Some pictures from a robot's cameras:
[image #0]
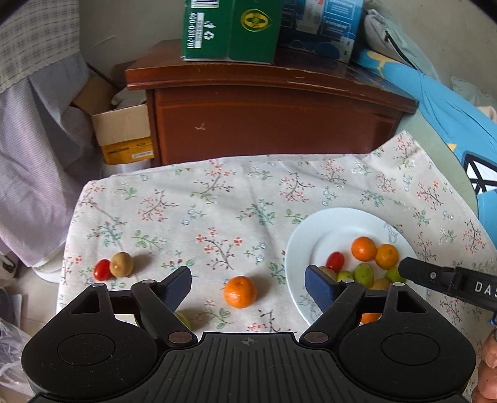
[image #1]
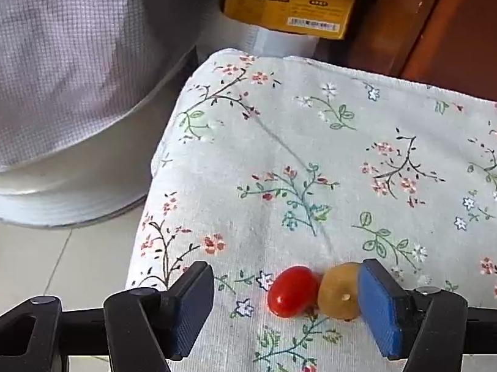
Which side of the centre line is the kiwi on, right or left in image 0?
left
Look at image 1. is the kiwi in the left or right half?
right
